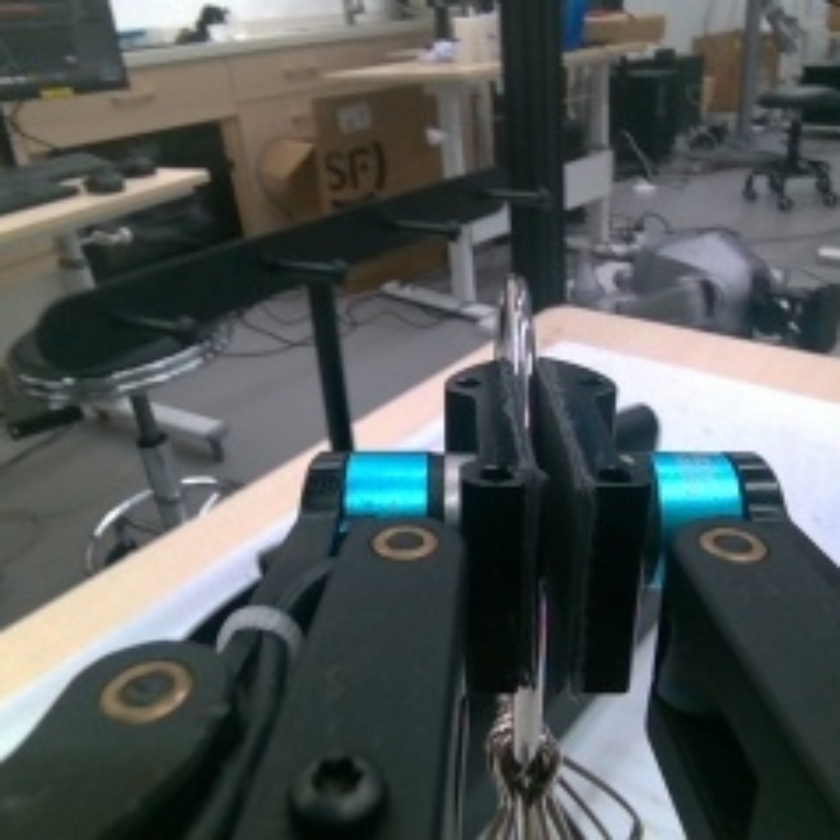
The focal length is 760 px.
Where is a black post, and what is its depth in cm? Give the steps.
Position in the image: (540, 253)
Opposite edges: (507, 156), (563, 155)
Span in pixels = √((563 - 507)² + (156 - 155)²) = 56 px
True span ≈ 10.1 cm
Distance from the camera = focal length · true span / span in pixels = 760 · 10.1 / 56 = 137.1 cm
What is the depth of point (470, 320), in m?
2.400
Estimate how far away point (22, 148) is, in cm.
209.2
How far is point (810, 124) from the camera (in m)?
3.856
